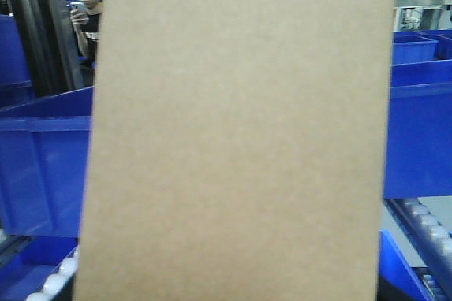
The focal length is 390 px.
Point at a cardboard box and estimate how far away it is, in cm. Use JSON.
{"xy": [233, 190], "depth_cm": 7.5}
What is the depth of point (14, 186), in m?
0.532
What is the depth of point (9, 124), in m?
0.485
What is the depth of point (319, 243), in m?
0.075
